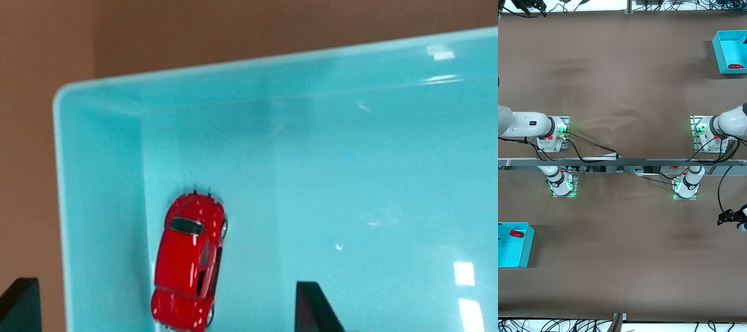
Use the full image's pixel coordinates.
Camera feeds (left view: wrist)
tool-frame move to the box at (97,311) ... Left 5.4 cm / down 6.7 cm / forward 10.7 cm
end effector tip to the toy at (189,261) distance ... 14.6 cm
